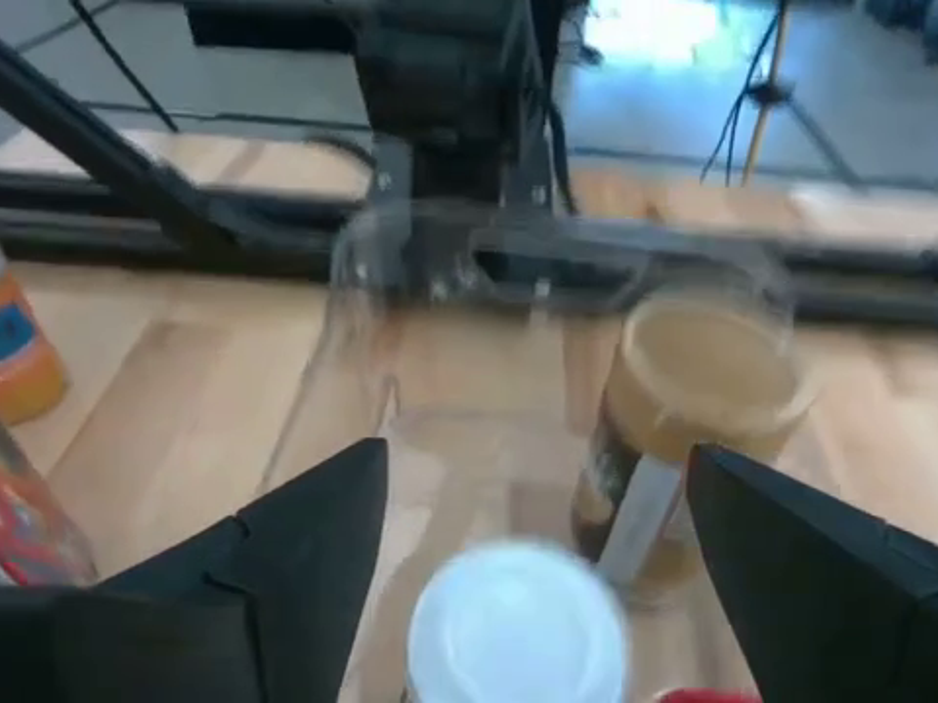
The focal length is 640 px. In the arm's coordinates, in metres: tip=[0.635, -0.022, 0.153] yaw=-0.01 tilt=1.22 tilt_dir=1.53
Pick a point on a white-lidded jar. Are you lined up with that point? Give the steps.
White-lidded jar: at (516, 623)
Spot straight below the gripper: (525, 586)
Gap right in the picture ≈ -0.002 m
Gap up in the picture ≈ -0.008 m
Picture right, in the arm's axes = (cos(yaw), sin(yaw)) = (cos(-0.01), sin(-0.01)) = (1.000, -0.010)
Picture up, in the arm's axes = (-sin(yaw), cos(yaw)) = (0.010, 1.000)
Move = gap right · picture right + gap up · picture up = -0.002 · (1.000, -0.010) + (-0.008) · (0.010, 1.000) = (-0.002, -0.008) m
Goal = tip + move = (0.635, -0.022) + (-0.002, -0.008) = (0.633, -0.030) m
Distance to move = √((-0.002)² + (-0.008)²) = 0.008 m
Lined up (within 0.02 m)? 0.008 < 0.02, so yes
